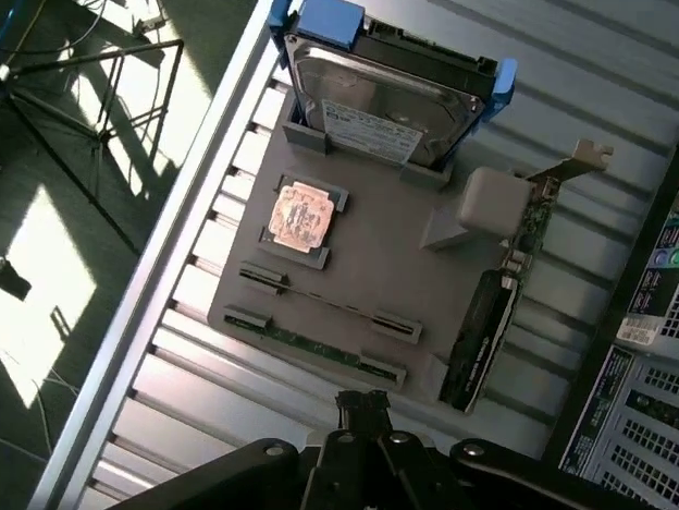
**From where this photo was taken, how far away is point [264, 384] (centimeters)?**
34.3 cm

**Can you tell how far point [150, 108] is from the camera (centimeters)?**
121.3 cm

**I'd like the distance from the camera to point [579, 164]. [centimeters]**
22.9 cm

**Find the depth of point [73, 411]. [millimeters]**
344 mm

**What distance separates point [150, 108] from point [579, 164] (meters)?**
1.243 m

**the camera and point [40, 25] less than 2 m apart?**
yes

